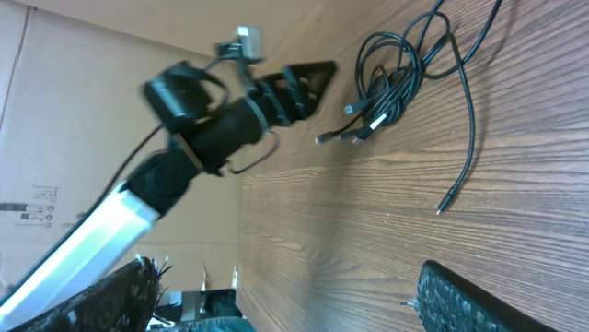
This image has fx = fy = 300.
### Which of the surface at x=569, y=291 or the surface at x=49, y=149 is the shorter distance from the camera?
The surface at x=569, y=291

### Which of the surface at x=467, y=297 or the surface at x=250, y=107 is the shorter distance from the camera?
The surface at x=467, y=297

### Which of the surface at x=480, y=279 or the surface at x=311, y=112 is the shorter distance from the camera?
The surface at x=480, y=279

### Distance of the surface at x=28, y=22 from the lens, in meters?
0.856 m

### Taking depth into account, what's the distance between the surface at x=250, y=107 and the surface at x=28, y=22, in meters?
0.928 m

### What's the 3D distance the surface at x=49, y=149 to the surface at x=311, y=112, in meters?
0.852 m

